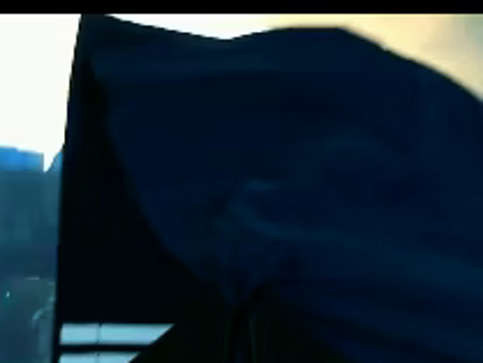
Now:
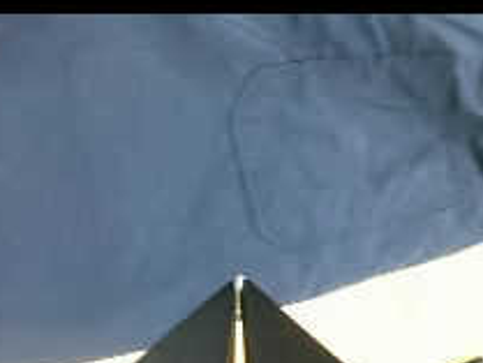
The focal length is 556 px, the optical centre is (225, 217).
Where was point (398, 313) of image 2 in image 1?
out of view
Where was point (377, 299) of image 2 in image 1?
out of view
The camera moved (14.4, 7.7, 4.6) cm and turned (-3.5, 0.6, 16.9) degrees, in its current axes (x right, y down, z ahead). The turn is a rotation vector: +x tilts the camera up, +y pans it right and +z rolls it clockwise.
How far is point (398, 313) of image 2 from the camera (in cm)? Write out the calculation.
In image 1: out of view, so can't triangulate
Estimated depth ~ 38.1 cm
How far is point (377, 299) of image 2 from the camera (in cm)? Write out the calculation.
In image 1: out of view, so can't triangulate
Estimated depth ~ 37.5 cm
